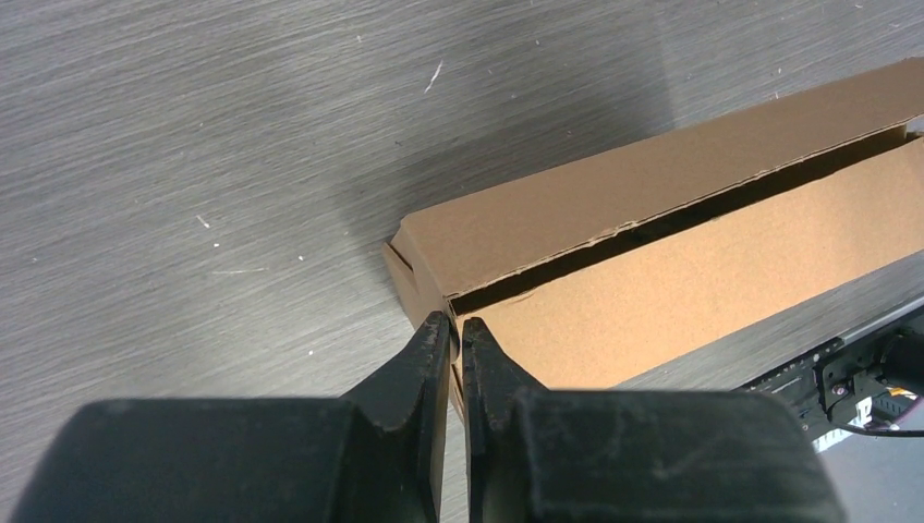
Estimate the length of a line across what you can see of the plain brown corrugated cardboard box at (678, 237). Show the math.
Physical span ~ 9.5 cm
Endpoints: (648, 140), (710, 341)
Apparent span = sqrt((710 - 648)**2 + (341 - 140)**2) = 210 px
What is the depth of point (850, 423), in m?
0.529
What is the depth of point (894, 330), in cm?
51.2
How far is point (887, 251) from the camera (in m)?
0.230
